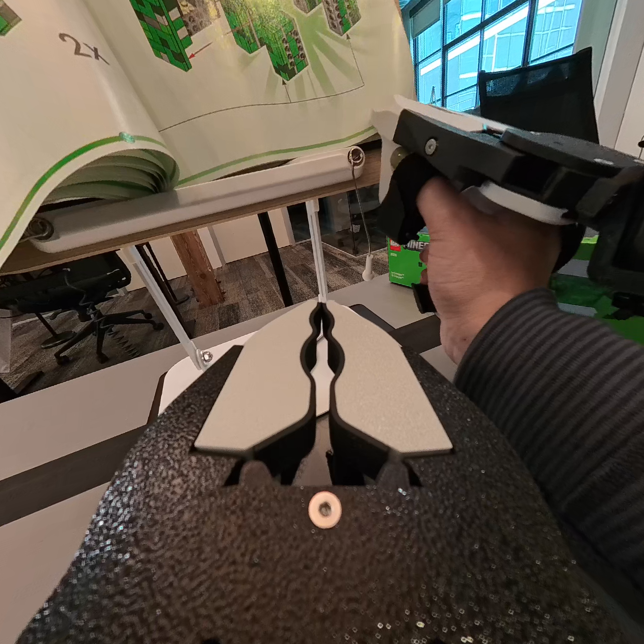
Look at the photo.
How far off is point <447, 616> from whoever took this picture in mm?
From the viewpoint of this photo, point <447, 616> is 38mm away.

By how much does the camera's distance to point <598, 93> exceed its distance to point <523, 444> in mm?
Compared with point <523, 444>, point <598, 93> is farther from the lens by 2636mm.

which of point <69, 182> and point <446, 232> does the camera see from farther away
Measured from the camera, the farther of point <69, 182> and point <446, 232> is point <446, 232>.

